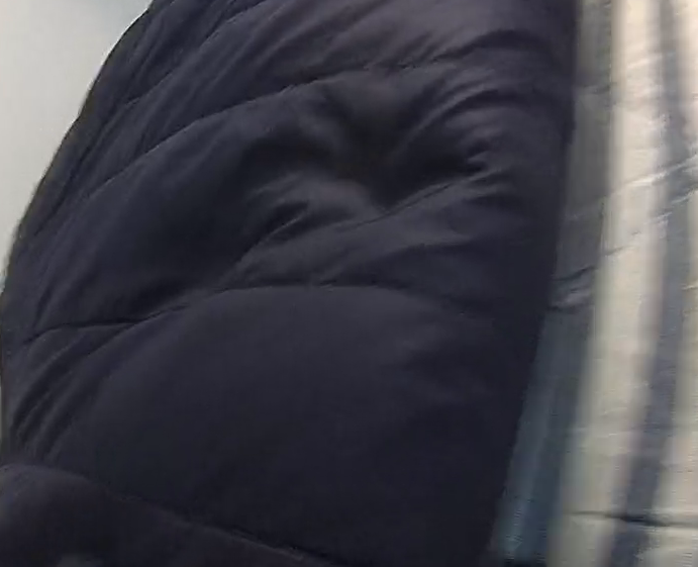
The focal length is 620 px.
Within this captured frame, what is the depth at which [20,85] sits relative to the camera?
402 millimetres

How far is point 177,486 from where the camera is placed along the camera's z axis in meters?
0.111

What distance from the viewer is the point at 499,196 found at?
114 millimetres

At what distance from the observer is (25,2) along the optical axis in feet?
1.328

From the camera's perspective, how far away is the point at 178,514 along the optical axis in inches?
4.26

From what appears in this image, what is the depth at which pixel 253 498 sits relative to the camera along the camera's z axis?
101 mm

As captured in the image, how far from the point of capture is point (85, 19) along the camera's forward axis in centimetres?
44.1

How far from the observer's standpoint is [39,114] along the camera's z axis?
1.349 feet

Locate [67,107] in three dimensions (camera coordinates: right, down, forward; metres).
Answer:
(-0.209, -0.142, 0.427)

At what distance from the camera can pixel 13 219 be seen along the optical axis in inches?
15.47
